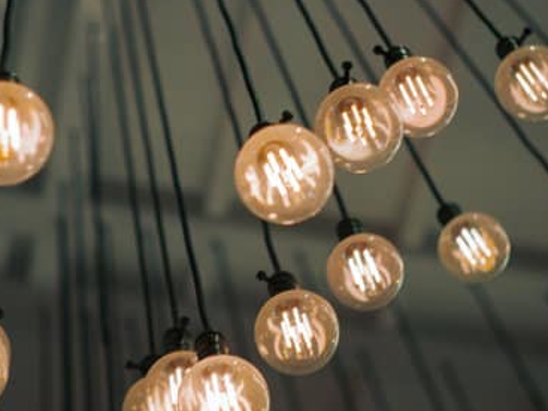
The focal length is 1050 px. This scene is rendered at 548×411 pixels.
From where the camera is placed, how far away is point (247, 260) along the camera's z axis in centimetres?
838

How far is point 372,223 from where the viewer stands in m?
8.27

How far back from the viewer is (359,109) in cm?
285

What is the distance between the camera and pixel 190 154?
781cm

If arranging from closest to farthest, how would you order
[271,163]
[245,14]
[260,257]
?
[271,163] < [245,14] < [260,257]

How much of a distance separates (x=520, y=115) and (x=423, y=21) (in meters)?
3.87

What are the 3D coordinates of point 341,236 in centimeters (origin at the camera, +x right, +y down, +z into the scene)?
(21, 10, 326)

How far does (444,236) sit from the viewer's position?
3781mm

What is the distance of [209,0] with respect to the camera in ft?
22.6

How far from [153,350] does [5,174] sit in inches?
39.4

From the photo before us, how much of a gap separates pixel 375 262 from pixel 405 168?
4.94m

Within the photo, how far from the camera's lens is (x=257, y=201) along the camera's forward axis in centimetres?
256

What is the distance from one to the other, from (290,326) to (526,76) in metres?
1.24

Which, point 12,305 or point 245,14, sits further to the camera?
point 12,305

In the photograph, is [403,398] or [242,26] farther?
[403,398]

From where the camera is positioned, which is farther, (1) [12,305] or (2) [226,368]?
(1) [12,305]

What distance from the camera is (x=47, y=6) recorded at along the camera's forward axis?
22.3 feet

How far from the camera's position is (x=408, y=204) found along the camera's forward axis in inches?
318

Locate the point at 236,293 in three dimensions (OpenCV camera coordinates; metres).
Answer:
(-0.31, 0.72, 8.59)

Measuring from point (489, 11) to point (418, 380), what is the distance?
3.37 metres

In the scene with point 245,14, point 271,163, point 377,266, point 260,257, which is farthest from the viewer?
point 260,257

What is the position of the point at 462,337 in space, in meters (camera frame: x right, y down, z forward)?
(1.59, 1.11, 8.98)

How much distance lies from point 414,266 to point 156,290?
2.09 meters
